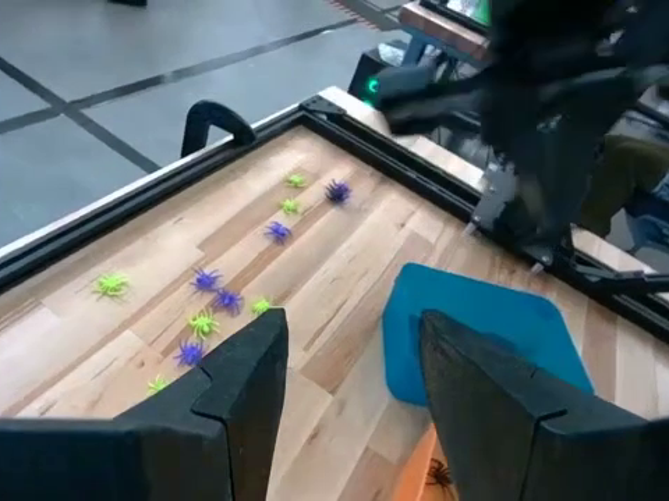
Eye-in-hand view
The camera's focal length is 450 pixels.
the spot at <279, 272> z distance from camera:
49 cm
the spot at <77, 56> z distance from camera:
232 cm
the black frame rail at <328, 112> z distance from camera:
75 cm
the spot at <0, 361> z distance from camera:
33 cm
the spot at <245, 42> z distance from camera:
314 cm
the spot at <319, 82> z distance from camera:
307 cm
